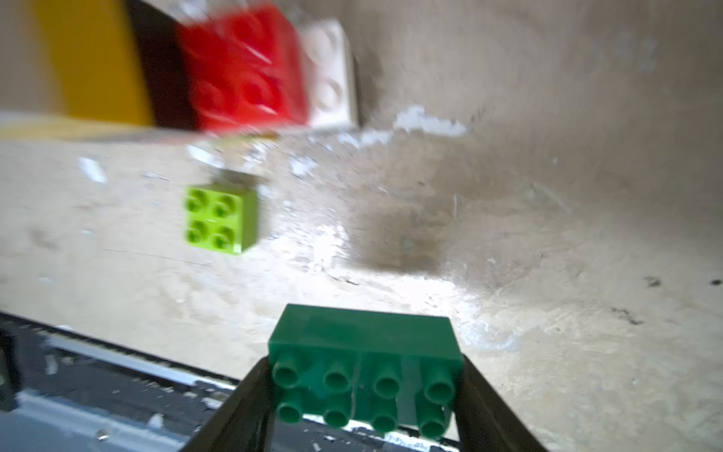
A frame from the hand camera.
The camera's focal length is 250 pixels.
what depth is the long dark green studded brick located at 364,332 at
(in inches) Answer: The depth is 3 inches.
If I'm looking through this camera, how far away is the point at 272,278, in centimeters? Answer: Around 16 centimeters.
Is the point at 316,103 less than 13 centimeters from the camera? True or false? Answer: True.
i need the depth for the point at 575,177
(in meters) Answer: 0.13 meters or so.
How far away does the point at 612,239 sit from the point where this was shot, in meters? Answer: That's 0.13 meters.
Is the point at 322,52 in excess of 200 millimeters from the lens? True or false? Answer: False.
